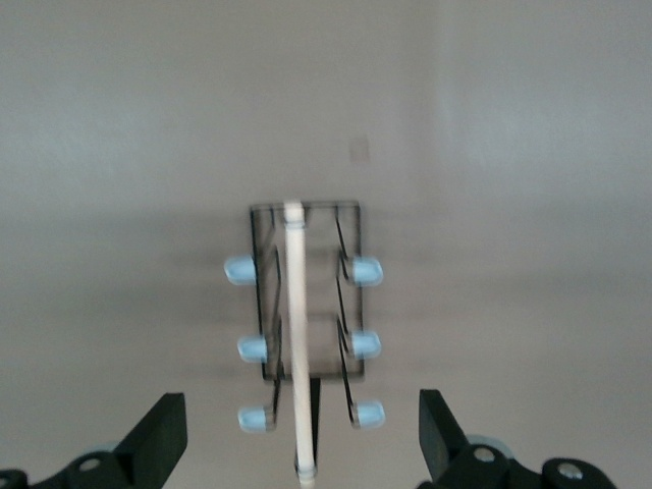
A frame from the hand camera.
Check whether the distance from the camera to the spot at [337, 372] is below 40 centimetres. Yes or no?

No.

Can you tell how far the holder @ [303, 316] is from the camera? A rough figure will do.

Roughly 31 centimetres from the viewpoint.

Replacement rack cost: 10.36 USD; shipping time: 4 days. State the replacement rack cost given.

10.36 USD

Work out how far the spot at [45, 465] is from the camera's viewpoint. A rough figure will do.

Roughly 54 centimetres.

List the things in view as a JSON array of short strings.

["black wire rack", "pale blue tips", "white bar", "black gripper fingers", "grey surface"]

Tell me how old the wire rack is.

The photo doesn't show how old the rack is, so I can't tell.

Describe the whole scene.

A black wire rack with pale blue tips on its prongs stands on a plain greyish surface, with a long white bar running along its middle. Two black gripper fingers reach in from the lower left and lower right corners. The picture is slightly blurry and evenly lit.

